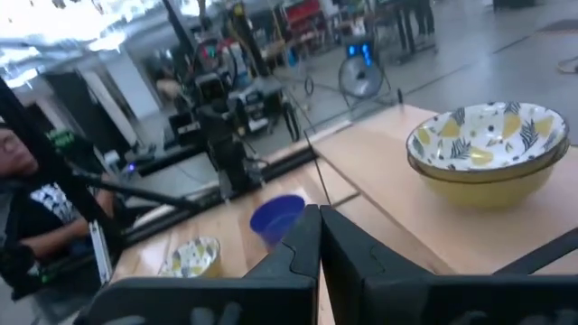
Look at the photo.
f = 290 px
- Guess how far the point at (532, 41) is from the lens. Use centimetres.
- 313.2 centimetres
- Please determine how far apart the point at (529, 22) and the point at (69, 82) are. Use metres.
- 5.183 metres
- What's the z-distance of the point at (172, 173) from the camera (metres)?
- 1.210 metres
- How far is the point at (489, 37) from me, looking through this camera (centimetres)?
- 368.9 centimetres
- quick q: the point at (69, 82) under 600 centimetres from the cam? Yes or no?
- yes
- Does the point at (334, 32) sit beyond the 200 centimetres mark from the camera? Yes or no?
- yes
